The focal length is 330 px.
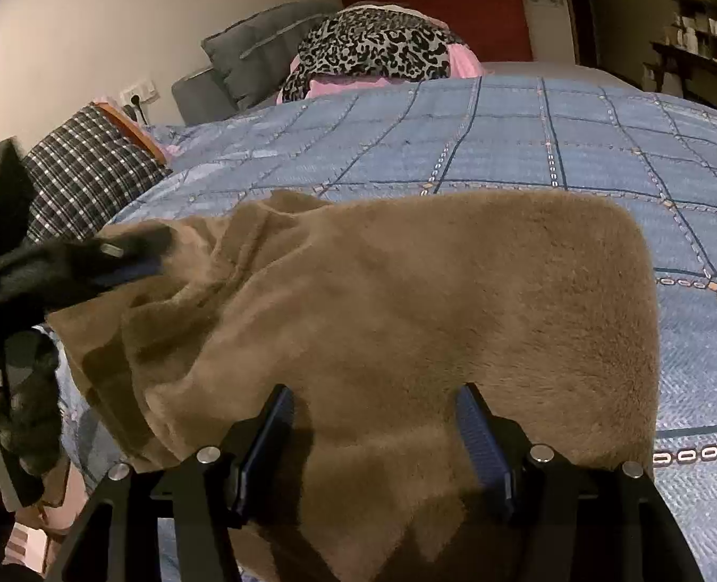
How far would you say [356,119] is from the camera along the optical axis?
575 millimetres

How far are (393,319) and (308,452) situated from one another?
0.07m

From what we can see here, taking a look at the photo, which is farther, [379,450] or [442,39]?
[442,39]

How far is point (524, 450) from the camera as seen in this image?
0.07 meters

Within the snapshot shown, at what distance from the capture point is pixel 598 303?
114 mm

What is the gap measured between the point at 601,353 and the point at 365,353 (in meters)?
0.10

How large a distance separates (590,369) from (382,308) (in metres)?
0.10

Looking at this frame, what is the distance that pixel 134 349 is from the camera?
162 mm

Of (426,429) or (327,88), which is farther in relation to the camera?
(327,88)

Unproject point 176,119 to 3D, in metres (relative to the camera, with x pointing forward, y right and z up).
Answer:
(1.173, -0.827, 0.786)

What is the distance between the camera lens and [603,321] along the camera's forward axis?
0.11 metres

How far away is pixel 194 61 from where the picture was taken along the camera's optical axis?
1.17 m

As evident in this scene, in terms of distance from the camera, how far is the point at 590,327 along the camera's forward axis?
11.2cm

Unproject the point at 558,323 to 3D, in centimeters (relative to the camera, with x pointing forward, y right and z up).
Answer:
(12.0, 8.5, -1.3)

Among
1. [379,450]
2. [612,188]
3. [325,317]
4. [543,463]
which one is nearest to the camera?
[543,463]

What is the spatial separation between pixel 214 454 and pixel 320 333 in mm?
86

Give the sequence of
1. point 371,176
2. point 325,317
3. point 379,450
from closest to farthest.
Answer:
point 379,450 → point 325,317 → point 371,176

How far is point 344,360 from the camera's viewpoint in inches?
5.58

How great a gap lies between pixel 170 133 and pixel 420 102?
0.82 meters

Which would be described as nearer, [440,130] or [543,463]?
[543,463]

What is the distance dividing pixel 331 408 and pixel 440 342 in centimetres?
5.4

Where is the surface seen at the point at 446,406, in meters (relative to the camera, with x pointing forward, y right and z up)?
(0.118, 0.034, -0.044)

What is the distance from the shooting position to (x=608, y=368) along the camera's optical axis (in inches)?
3.97
